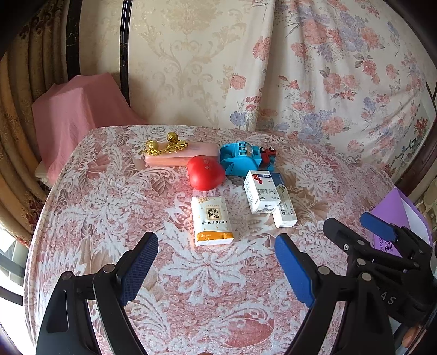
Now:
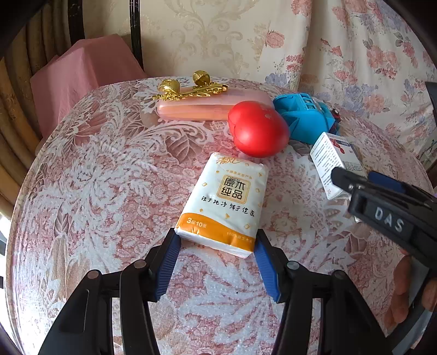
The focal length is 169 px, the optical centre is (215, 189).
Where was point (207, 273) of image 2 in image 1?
[173, 252]
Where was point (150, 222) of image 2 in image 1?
[144, 227]
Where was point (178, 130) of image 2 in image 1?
[158, 173]
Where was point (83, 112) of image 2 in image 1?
[89, 152]
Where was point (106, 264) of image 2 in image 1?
[119, 251]
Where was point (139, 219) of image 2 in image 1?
[138, 226]
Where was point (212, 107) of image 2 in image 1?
[178, 158]
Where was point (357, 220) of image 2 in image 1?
[278, 226]
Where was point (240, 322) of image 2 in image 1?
[192, 280]
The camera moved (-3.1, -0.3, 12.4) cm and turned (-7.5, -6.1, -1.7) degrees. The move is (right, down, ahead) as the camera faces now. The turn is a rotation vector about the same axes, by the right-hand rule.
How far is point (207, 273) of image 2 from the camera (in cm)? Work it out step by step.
Same point in image 1: (173, 252)
Lens distortion: too large to triangulate
Depth by eye ≈ 11.4 cm
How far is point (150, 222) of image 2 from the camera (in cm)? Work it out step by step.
Same point in image 1: (144, 227)
Lens distortion: too large to triangulate
Depth by eye ≈ 13.0 cm
